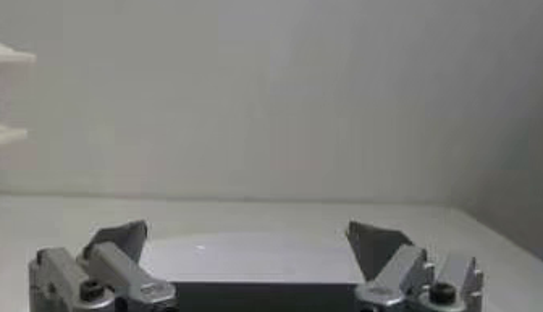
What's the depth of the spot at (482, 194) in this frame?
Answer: 78.2 cm
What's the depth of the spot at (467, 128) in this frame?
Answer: 75.8 cm
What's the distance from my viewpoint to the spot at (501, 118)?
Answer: 76.2 cm
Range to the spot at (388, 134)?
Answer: 74.5 cm
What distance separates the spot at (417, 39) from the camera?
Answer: 72.2 cm
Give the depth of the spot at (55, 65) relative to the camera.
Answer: 67.0 cm
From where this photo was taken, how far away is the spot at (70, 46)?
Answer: 66.8 cm
